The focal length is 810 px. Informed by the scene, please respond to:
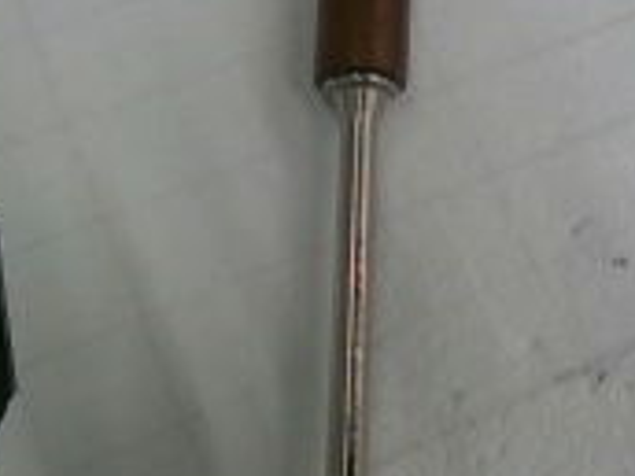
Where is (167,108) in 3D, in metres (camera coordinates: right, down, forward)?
(-0.028, -0.024, 0.149)

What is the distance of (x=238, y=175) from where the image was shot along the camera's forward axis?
149mm

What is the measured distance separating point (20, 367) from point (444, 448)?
7.6 cm

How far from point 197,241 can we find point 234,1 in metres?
0.048

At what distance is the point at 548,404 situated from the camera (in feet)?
0.487

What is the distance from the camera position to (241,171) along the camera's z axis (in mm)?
149

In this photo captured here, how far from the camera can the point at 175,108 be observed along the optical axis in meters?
0.149

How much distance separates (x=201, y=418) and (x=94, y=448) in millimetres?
19

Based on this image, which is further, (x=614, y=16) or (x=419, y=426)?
(x=614, y=16)

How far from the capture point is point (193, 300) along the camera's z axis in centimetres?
14.3

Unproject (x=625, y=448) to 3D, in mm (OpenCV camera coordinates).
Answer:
(55, 38, 149)

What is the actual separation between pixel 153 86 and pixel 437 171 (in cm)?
5.6

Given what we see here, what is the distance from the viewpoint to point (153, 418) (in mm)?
138

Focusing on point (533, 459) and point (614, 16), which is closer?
point (533, 459)

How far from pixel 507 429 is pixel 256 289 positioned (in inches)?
2.01

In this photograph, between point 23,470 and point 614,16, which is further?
point 614,16

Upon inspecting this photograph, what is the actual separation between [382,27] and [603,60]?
5.1cm

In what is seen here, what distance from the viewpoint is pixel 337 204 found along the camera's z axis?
14.8cm

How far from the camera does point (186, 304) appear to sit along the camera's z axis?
0.142 meters

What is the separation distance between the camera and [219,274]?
0.474 ft

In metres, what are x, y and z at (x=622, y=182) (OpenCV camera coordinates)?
(0.058, -0.011, 0.159)
